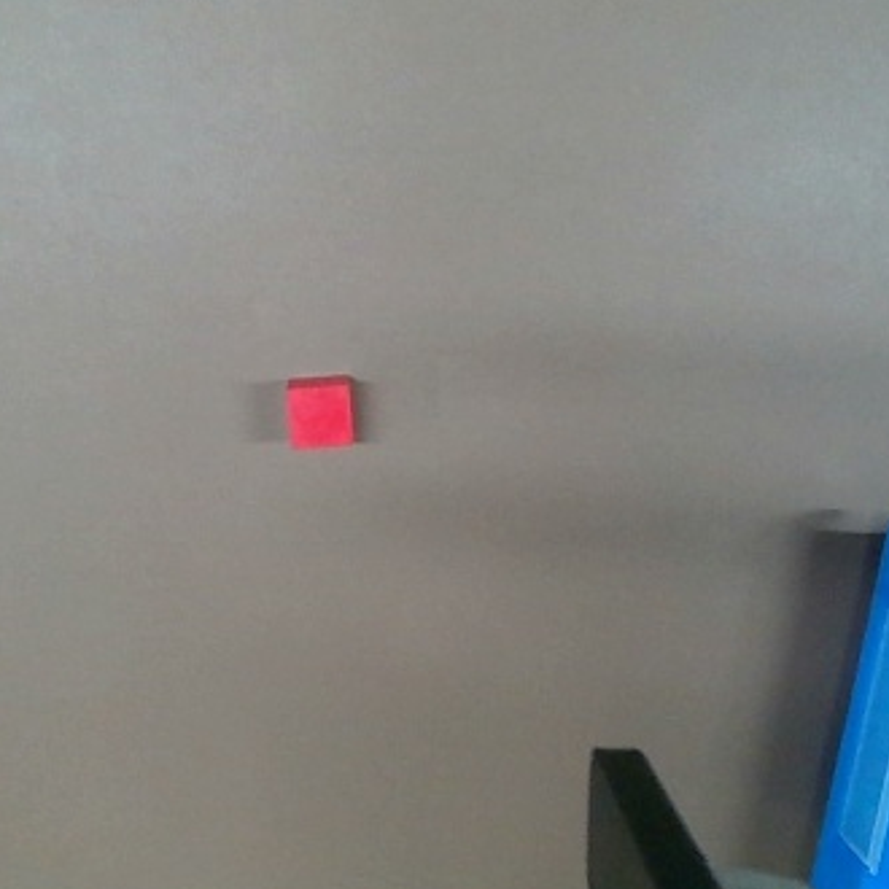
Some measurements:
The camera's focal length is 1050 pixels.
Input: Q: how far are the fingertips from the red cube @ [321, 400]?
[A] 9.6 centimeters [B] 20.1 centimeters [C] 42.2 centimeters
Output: [C] 42.2 centimeters
